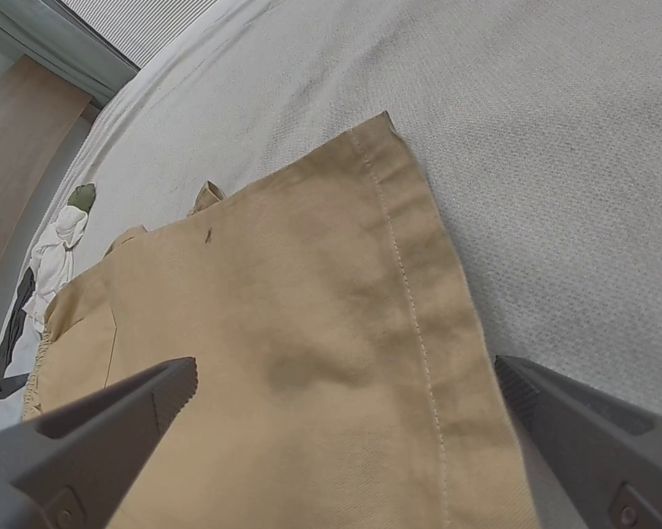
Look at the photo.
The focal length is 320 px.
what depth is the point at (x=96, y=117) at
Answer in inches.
Around 45.9 in

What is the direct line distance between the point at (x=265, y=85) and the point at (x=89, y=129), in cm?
Around 145.8 cm

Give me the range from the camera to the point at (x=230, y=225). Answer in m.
Around 0.177 m

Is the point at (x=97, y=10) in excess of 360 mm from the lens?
Yes

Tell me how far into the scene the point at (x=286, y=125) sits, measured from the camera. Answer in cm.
Around 21.7 cm

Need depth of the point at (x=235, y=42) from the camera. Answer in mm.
Around 393 mm

